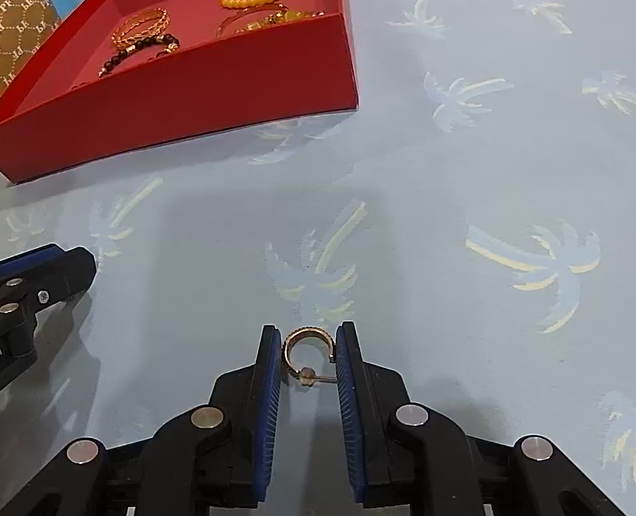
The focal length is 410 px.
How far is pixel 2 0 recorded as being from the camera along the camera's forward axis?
297mm

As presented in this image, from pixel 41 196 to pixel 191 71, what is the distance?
0.134 m

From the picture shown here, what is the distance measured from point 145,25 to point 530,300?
14.61 inches

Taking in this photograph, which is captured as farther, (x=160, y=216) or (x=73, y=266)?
(x=160, y=216)

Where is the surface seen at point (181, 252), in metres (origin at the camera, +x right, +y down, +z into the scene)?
(-0.056, -0.002, 0.163)

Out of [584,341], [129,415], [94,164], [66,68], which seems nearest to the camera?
[584,341]

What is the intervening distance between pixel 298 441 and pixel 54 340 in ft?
0.392

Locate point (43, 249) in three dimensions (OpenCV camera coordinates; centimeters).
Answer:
(-12.7, -0.3, 15.9)

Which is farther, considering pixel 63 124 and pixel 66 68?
pixel 66 68

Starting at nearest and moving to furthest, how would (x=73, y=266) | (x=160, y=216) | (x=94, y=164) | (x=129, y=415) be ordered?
1. (x=129, y=415)
2. (x=73, y=266)
3. (x=160, y=216)
4. (x=94, y=164)

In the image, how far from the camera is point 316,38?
0.483 ft

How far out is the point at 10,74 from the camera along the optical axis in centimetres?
33.9

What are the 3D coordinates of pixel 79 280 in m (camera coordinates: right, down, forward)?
(-0.103, 0.011, 0.156)

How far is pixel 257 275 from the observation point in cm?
14.9

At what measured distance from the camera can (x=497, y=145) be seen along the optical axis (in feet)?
0.511

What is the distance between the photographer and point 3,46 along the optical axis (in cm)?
31.7

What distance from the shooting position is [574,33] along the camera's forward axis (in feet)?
0.613

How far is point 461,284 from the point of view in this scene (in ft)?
0.428

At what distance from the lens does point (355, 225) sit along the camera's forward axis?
0.151m

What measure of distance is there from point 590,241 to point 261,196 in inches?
5.17

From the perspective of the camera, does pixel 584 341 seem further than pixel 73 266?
No

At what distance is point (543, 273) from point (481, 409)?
5.1 centimetres

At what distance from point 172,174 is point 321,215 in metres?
0.082
